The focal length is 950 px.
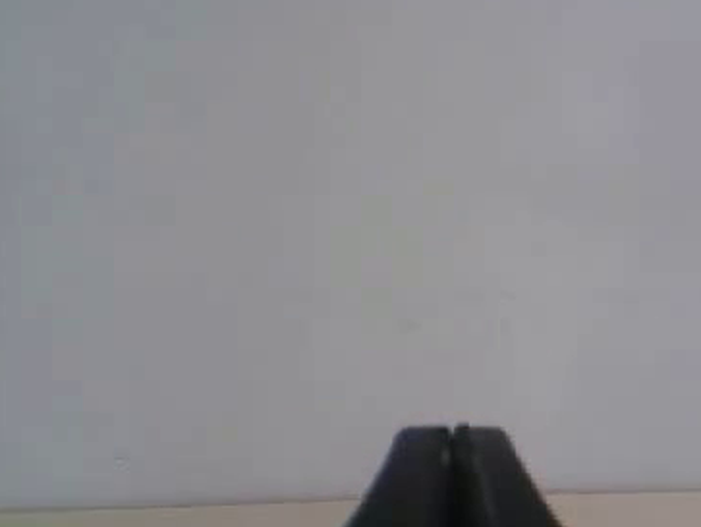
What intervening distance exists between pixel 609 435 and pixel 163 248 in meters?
0.319

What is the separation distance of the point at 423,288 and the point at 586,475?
191 mm

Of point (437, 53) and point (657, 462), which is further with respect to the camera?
point (657, 462)

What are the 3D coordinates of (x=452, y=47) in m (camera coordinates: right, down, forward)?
(0.056, -0.118, 0.514)

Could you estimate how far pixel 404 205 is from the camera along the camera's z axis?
55.0 cm

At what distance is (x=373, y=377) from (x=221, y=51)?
22.0cm

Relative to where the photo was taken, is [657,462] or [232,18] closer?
[232,18]

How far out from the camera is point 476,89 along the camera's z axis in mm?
525

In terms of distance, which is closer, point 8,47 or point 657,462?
point 8,47

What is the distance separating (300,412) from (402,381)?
6.6 cm

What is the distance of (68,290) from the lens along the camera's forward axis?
1.802 feet

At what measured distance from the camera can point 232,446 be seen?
0.604 metres

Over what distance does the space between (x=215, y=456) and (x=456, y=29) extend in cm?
30.0

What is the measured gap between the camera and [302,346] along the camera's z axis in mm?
581

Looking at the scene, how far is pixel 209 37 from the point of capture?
1.637ft

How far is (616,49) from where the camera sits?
522mm

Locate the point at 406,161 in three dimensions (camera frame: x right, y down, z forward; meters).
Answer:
(0.032, -0.058, 0.539)

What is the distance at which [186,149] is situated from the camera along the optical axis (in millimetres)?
523

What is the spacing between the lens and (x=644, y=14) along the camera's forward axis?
51.5 centimetres

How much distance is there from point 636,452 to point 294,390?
0.242 meters

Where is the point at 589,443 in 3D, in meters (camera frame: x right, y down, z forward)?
(0.163, 0.122, 0.636)
